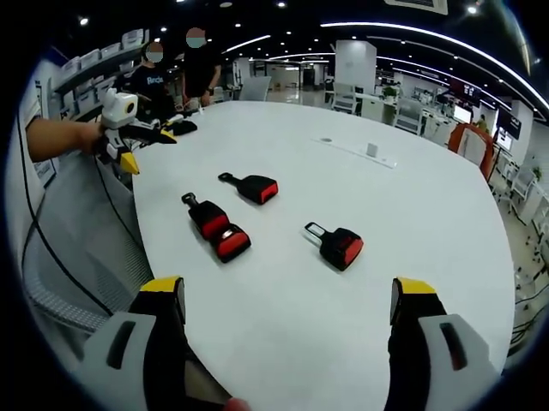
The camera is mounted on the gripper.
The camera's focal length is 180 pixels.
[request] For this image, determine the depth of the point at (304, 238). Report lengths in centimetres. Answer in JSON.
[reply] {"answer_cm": 28.5}
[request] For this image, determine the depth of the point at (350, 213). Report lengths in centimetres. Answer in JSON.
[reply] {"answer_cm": 33.2}
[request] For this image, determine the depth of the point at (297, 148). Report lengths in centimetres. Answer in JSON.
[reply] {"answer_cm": 59.0}
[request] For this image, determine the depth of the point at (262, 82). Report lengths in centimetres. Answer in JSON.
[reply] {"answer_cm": 147.2}
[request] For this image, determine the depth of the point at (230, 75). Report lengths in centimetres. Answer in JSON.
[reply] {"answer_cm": 469.5}
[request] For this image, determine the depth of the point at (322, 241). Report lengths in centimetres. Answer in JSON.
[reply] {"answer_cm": 25.1}
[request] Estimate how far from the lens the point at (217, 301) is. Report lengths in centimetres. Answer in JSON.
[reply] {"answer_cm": 19.8}
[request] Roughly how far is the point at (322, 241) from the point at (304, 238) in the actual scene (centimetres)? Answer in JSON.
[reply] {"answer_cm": 4.0}
